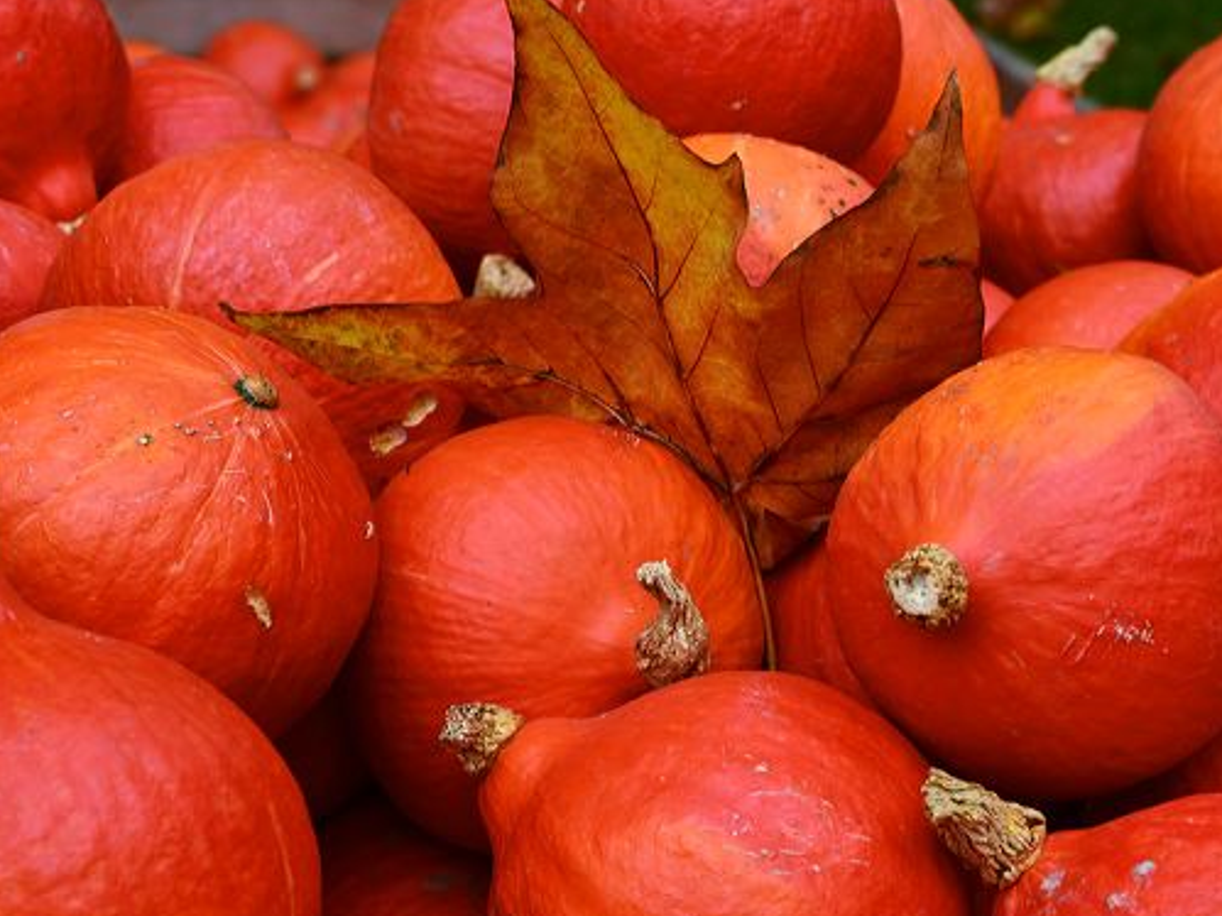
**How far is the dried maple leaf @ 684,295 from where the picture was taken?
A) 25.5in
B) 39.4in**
B) 39.4in

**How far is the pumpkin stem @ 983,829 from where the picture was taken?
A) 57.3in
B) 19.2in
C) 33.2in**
C) 33.2in

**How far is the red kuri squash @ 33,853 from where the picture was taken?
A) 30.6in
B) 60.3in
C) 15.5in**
A) 30.6in

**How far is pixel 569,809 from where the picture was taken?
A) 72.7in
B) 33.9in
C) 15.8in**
B) 33.9in

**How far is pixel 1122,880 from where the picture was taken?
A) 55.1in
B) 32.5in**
B) 32.5in

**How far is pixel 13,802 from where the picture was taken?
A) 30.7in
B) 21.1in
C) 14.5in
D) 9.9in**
A) 30.7in

